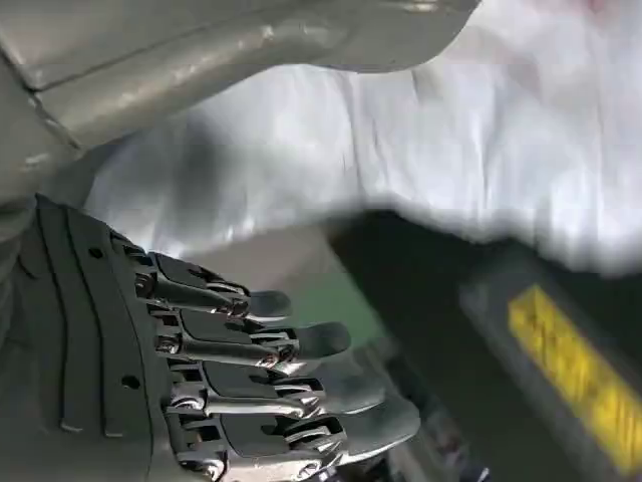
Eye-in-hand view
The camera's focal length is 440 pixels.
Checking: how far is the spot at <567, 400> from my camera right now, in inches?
9.8 inches
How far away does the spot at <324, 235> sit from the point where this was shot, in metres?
0.339 metres
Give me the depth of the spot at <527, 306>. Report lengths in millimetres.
280 millimetres
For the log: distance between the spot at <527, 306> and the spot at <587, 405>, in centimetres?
6.5 centimetres
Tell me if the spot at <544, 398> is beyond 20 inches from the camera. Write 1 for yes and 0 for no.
0
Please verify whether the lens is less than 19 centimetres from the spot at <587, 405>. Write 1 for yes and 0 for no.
0
